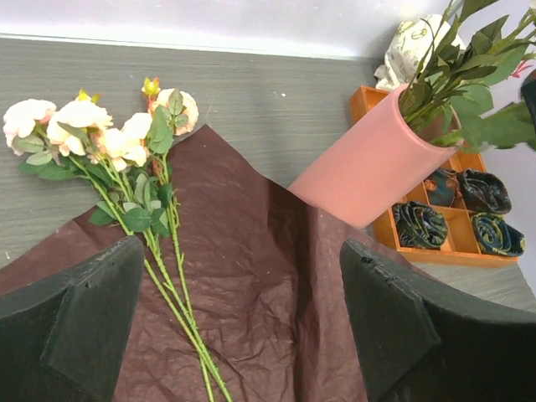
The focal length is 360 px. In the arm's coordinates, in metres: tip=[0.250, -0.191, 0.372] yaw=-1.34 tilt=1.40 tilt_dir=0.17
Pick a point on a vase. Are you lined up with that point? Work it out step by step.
Vase: at (380, 159)
Where the gripper would land if it went straight down: (151, 354)
Error right in the picture ≈ 0.189 m
Error up in the picture ≈ 0.168 m
Picture right, in the arm's axes = (cos(yaw), sin(yaw)) = (cos(-1.34), sin(-1.34)) = (0.229, -0.973)
Picture up, in the arm's axes = (-sin(yaw), cos(yaw)) = (0.973, 0.229)
Move = error right × picture right + error up × picture up = 0.189 × (0.229, -0.973) + 0.168 × (0.973, 0.229) = (0.207, -0.145) m
New position = tip + move = (0.250, -0.191) + (0.207, -0.145) = (0.457, -0.336) m
Length of the move = √(0.207² + (-0.145)²) = 0.253 m
Lined up (within 0.02 m)? 0.253 ≥ 0.02, so no
